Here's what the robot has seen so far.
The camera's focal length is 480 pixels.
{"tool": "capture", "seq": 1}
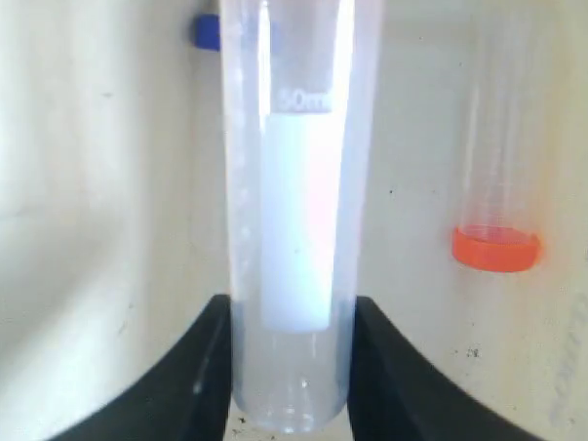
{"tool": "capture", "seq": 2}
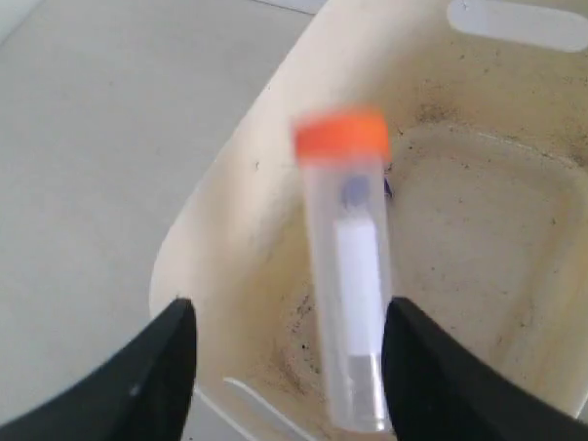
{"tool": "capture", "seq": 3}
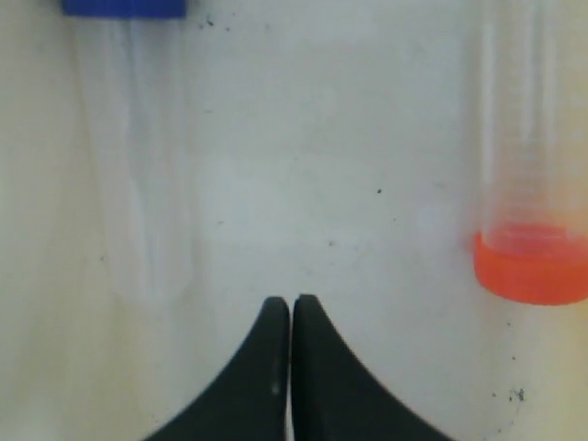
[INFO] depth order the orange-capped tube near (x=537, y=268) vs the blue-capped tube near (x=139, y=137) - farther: blue-capped tube
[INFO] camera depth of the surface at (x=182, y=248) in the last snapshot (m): 0.174
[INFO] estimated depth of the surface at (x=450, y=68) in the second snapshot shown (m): 0.323
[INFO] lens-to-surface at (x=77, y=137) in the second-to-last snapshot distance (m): 0.523
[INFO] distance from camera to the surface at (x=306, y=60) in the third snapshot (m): 0.147
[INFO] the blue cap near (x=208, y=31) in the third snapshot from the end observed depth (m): 0.185
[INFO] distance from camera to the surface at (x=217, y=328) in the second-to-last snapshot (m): 0.266
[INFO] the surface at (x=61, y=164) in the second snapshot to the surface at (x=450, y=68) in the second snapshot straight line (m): 0.402
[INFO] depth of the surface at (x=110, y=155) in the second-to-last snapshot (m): 0.492
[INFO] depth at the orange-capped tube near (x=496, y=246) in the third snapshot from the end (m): 0.203
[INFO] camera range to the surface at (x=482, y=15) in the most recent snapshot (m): 0.135
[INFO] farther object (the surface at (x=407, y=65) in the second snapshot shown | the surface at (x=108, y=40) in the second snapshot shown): surface at (x=108, y=40) in the second snapshot shown
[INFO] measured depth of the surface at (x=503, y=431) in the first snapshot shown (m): 0.067
